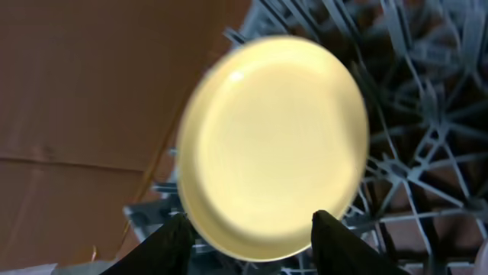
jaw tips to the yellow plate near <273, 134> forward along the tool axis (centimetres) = 14
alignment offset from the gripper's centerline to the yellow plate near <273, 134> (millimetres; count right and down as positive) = [+27, +29]
